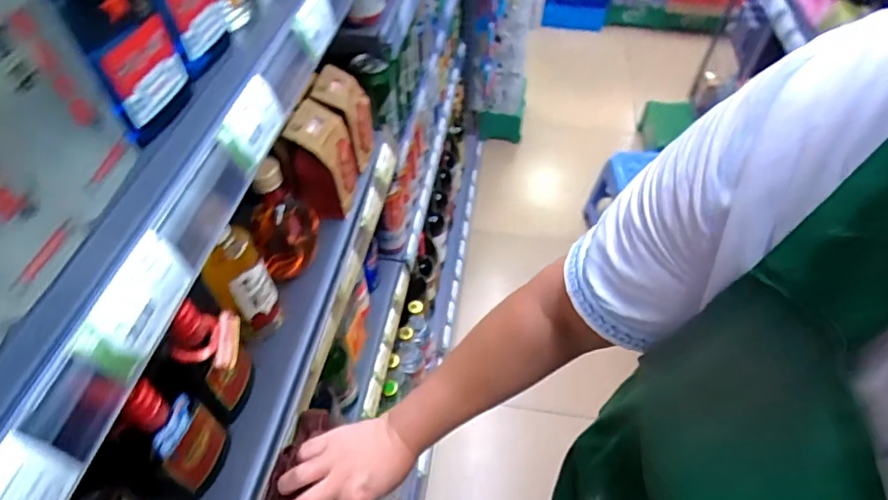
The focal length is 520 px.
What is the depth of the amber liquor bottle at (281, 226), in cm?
59.4
